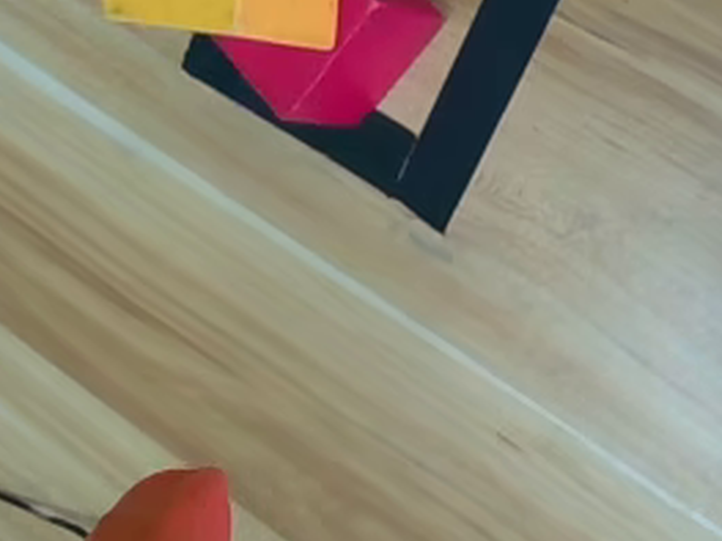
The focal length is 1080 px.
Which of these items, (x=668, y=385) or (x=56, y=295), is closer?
(x=668, y=385)

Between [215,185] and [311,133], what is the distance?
3.9 centimetres

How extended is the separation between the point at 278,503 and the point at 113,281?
9.4 cm

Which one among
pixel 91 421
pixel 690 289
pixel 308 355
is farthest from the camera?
pixel 91 421

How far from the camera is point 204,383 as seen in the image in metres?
0.367

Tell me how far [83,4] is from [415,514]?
0.194 meters

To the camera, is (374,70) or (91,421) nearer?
(374,70)

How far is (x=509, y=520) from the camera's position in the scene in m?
0.316

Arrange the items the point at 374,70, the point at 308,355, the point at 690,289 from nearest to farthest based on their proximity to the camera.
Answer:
the point at 690,289 → the point at 374,70 → the point at 308,355

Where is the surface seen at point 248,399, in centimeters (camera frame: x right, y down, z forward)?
(-3.7, 4.3, 35.9)

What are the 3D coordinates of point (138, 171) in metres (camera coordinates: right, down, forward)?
(-0.071, -0.031, 0.370)

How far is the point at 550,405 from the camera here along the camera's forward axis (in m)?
0.306

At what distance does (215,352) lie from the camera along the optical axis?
363 millimetres

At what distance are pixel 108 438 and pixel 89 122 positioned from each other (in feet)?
0.354

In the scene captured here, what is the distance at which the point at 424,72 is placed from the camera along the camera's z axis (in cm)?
31.5

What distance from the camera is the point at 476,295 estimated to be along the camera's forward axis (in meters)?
0.314

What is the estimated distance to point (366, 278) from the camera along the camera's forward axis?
33.2 cm

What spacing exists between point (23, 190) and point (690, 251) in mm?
234

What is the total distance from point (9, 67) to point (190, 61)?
7.5 centimetres

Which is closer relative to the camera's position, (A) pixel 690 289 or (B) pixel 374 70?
(A) pixel 690 289

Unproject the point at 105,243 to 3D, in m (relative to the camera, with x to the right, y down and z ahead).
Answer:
(-0.085, -0.008, 0.380)

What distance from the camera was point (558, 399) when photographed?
30.4 centimetres

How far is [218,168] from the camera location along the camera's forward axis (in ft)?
1.162
